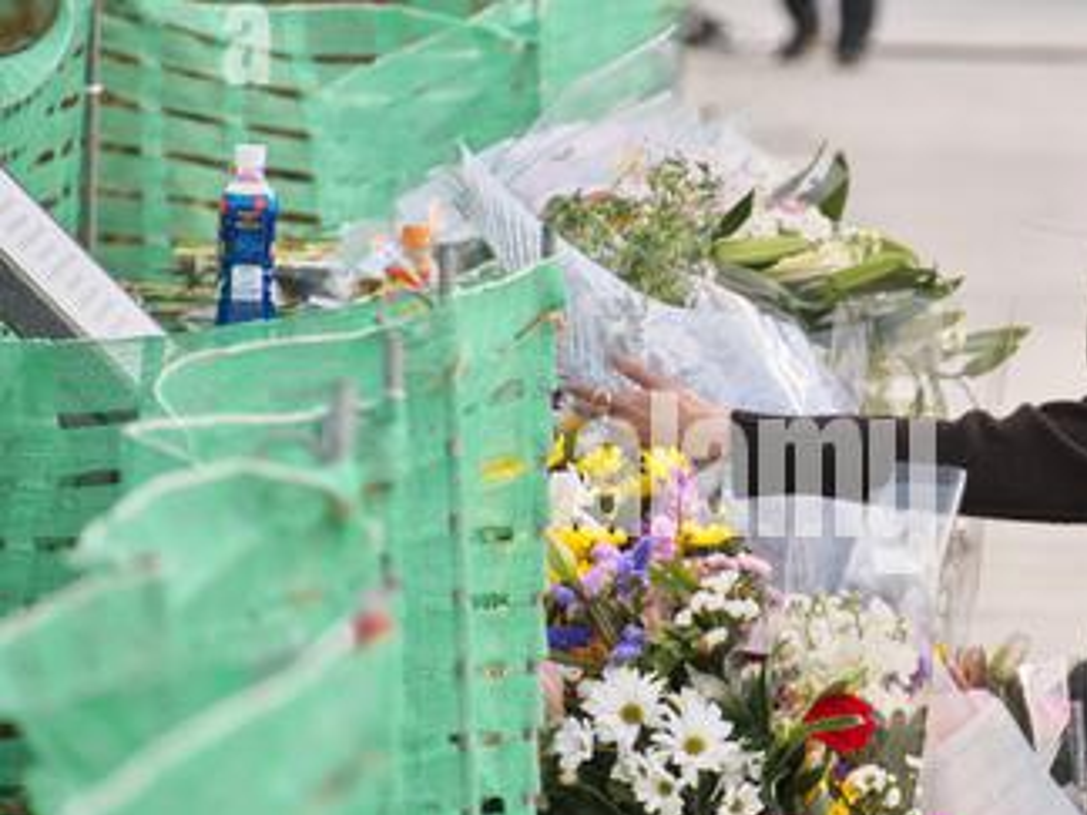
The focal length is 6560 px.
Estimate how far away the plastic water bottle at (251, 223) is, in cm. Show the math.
Opposite edges: (251, 143), (244, 322)
Real span ≈ 25.1 cm
Span in the image = sqrt((251 - 244)^2 + (322 - 143)^2) = 179 px
Distance = focal length * real span / span in the image = 6560 * 25.1 / 179 = 919.9 cm
